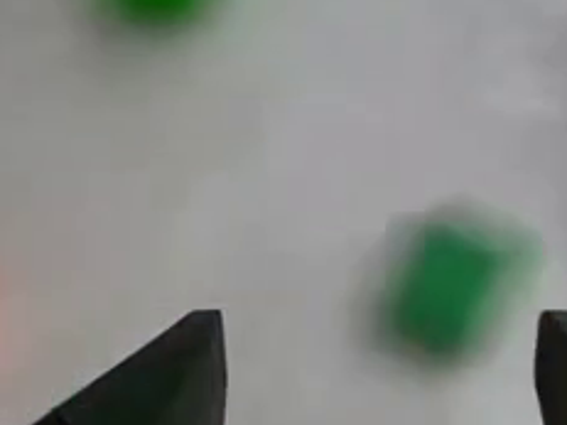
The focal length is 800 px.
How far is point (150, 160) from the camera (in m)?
0.265
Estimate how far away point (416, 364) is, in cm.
23.2
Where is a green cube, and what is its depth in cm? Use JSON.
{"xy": [452, 283], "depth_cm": 20.6}
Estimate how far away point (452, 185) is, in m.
0.253
